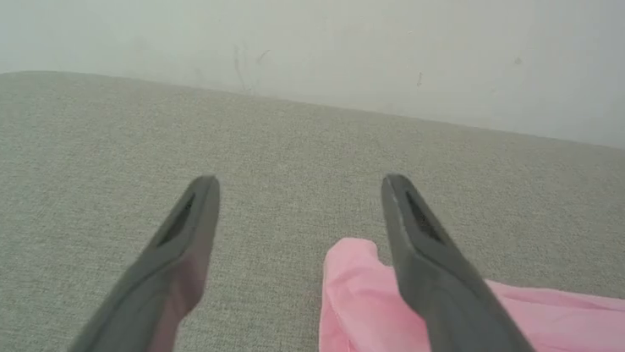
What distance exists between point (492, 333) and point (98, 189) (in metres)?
0.298

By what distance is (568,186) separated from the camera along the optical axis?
1.216 ft

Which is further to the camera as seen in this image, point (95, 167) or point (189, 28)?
point (189, 28)

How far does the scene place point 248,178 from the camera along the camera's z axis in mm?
324

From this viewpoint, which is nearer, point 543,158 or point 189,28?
point 543,158

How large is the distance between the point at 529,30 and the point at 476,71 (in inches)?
3.30

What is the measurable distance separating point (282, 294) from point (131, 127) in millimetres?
227

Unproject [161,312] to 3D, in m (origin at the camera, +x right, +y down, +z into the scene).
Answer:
(-0.027, 0.024, 0.075)

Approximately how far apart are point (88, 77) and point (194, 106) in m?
0.154

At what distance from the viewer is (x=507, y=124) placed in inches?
24.38

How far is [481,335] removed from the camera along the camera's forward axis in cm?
6.6

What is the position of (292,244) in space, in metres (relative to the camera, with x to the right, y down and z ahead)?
(-0.013, 0.045, 0.273)

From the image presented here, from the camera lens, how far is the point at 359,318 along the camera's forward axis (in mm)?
207

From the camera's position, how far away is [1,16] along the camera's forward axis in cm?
59.8

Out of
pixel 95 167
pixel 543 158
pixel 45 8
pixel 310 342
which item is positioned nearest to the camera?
pixel 310 342

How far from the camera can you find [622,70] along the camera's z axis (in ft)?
1.824

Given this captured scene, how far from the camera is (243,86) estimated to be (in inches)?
24.71

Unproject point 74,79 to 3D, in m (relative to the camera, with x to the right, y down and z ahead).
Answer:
(-0.274, -0.111, 0.471)

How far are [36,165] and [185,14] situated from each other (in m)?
0.337

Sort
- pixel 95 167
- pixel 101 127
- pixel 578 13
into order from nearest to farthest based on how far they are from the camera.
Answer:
pixel 95 167 < pixel 101 127 < pixel 578 13

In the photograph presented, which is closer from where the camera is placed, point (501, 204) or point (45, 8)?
point (501, 204)

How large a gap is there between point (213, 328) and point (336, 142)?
211mm

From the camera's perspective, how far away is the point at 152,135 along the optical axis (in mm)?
365
